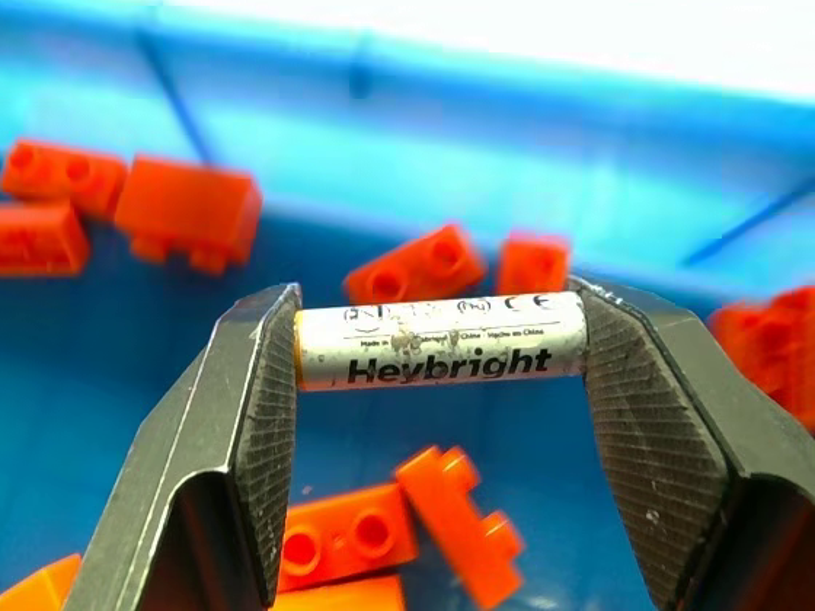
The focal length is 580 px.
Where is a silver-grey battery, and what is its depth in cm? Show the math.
Position in the image: (497, 338)
Edges: (438, 301), (443, 383)
Apparent size = √((443 - 438)² + (383 - 301)²) = 82 px
True size ≈ 1.4 cm
Distance = focal length · true size / apparent size = 580 · 1.4 / 82 = 9.9 cm
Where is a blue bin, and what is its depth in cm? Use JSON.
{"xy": [21, 384], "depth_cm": 14.4}
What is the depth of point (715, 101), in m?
0.10
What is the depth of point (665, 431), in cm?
6.7
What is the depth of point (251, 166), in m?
0.15
